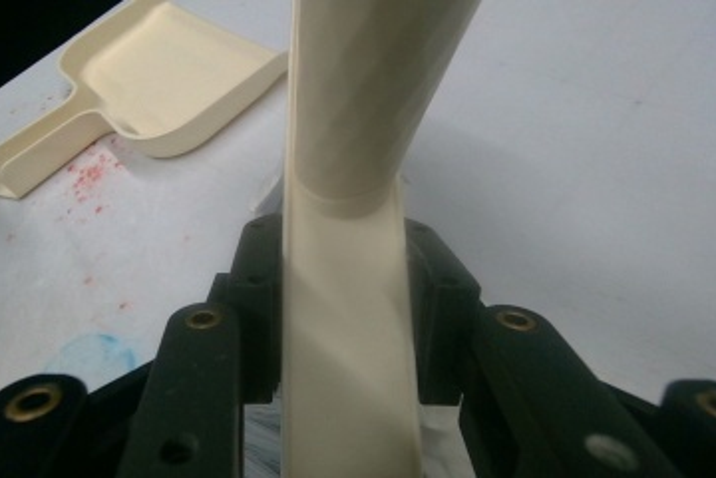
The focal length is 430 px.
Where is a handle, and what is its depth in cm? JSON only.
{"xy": [8, 172], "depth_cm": 24.8}
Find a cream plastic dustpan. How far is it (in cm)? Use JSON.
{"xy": [168, 74], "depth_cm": 29.0}
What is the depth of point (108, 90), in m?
0.303
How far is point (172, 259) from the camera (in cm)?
20.0
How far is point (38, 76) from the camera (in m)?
0.350
